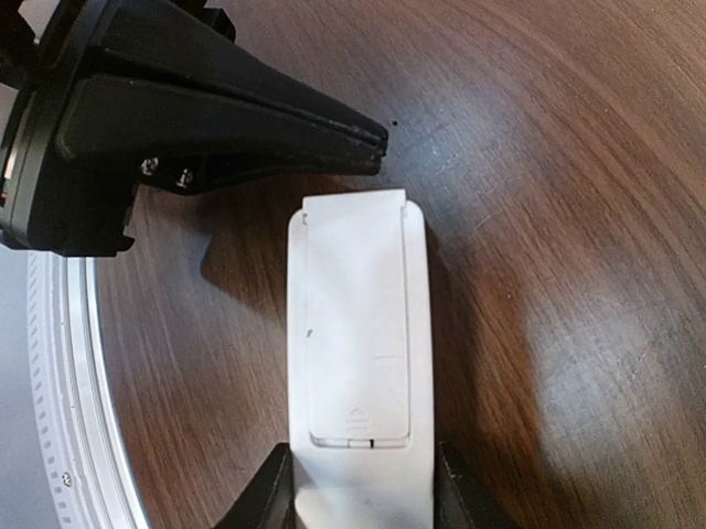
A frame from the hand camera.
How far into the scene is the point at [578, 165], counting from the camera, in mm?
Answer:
97
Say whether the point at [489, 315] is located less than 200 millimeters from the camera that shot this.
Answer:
yes
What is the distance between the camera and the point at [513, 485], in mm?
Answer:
85
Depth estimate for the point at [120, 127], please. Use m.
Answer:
0.067
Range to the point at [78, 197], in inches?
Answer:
3.2
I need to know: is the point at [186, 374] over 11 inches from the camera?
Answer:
no
